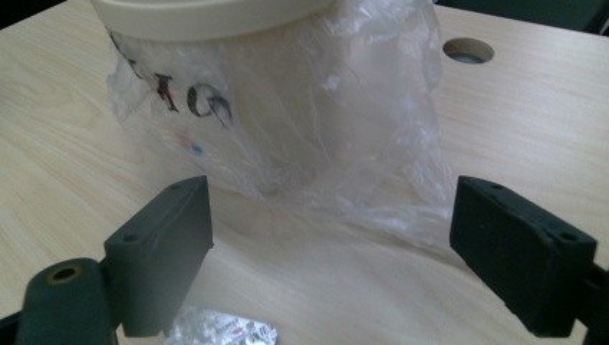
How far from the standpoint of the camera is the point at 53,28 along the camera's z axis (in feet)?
1.372

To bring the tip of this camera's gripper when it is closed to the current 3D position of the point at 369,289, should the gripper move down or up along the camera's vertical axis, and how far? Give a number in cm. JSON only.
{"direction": "down", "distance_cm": 6.2}

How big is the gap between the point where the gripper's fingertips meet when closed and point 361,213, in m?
0.087

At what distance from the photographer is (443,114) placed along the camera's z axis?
0.267 m

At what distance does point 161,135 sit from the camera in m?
0.191

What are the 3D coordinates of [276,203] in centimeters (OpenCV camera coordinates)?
(-1.9, 2.2, 22.2)

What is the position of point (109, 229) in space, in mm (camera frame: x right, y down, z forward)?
(-137, 40, 218)

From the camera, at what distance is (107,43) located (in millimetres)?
382

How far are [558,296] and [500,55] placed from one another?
0.323 metres

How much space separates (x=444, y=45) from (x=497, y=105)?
103mm

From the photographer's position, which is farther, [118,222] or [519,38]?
[519,38]

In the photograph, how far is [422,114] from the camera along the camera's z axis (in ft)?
0.597

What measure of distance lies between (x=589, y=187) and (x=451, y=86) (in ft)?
0.431

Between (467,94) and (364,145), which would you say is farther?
(467,94)

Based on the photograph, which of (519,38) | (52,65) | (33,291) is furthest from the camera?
(52,65)

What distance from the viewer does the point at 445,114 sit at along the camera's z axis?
267 millimetres

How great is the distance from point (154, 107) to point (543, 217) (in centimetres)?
17.2

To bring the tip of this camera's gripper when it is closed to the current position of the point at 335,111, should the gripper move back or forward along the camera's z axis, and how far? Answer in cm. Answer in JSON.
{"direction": "forward", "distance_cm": 5.1}

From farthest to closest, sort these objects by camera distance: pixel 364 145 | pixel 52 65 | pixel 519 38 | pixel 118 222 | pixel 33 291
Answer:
pixel 52 65
pixel 519 38
pixel 118 222
pixel 364 145
pixel 33 291

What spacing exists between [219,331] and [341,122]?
128 millimetres

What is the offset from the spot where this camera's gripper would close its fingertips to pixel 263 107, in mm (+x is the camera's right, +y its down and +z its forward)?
(-28, -38, 38)

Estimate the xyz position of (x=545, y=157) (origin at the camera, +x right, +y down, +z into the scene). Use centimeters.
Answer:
(18.0, -1.1, 23.2)

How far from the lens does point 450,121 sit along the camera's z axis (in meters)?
0.261

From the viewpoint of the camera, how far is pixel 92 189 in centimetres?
24.2

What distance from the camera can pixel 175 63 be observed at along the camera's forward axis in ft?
0.447

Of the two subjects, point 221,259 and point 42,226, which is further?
point 42,226

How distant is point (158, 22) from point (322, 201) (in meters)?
0.135
